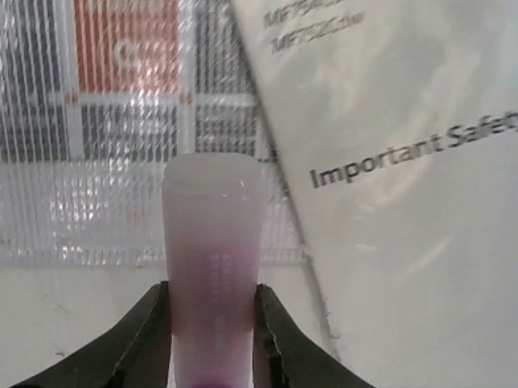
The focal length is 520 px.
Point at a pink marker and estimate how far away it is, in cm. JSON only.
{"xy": [213, 193], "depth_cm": 11.4}
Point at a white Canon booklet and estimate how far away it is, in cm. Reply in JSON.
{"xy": [456, 69], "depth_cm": 17.0}
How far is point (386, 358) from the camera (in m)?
0.226
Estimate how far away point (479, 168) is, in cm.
18.6
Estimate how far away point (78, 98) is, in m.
0.178
